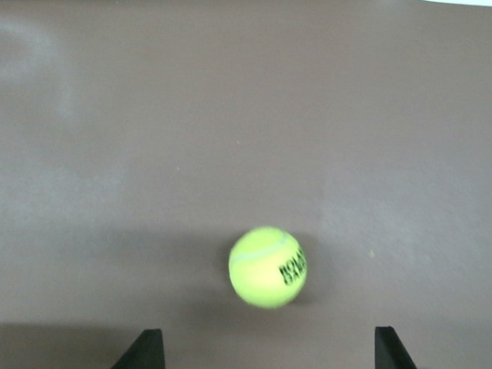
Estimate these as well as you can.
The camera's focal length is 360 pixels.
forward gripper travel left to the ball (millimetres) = 125
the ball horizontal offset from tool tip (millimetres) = 8 left
